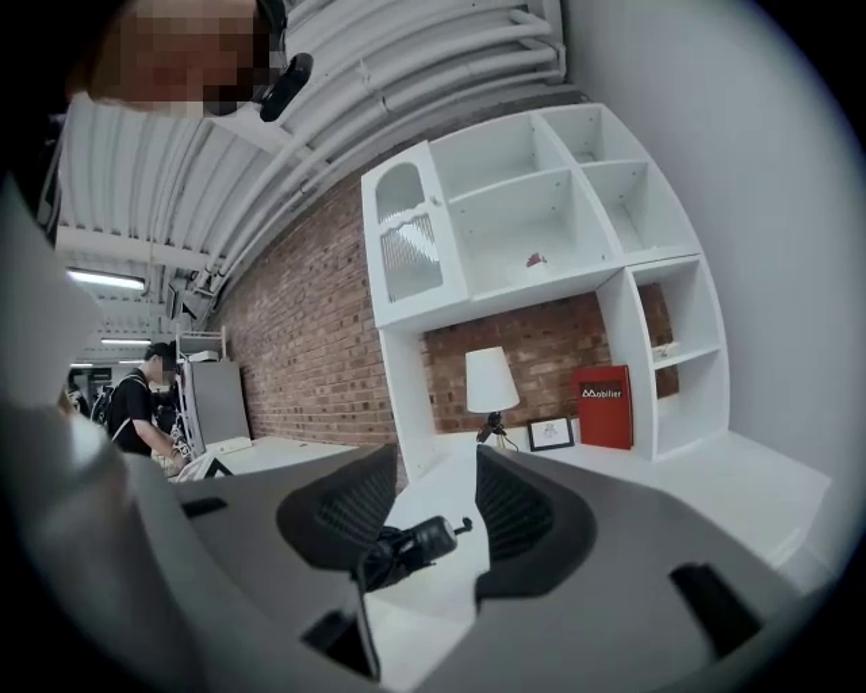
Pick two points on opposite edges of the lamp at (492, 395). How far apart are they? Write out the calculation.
Physical size ≈ 14.8 cm
Edge pixels: (467, 397), (518, 395)
Apparent size = √((518 - 467)² + (397 - 395)²) = 51 px
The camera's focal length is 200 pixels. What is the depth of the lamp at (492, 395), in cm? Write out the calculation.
Depth = focal length · physical size / apparent size = 200 · 14.8 / 51 = 58.0 cm
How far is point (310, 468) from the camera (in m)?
0.060
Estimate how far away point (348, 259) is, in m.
1.123
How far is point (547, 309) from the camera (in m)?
0.731
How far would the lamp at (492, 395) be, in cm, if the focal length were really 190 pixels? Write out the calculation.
Depth = focal length · physical size / apparent size = 190 · 14.8 / 51 = 55.1 cm
